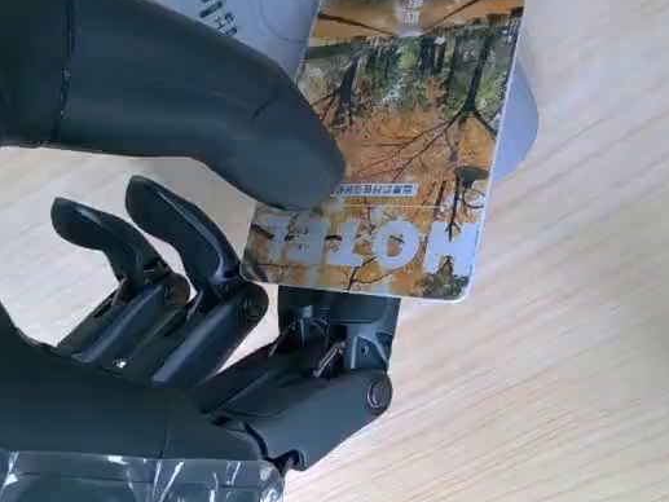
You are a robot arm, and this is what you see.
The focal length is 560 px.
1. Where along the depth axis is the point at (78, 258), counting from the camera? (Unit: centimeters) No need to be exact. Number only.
21
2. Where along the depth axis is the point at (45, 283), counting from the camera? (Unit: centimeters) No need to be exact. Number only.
21
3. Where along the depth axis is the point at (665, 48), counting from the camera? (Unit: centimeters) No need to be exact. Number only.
18
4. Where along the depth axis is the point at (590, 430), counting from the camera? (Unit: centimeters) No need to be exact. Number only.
23
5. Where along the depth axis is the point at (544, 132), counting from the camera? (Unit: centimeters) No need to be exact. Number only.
20
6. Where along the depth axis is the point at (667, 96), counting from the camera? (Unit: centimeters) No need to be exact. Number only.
19
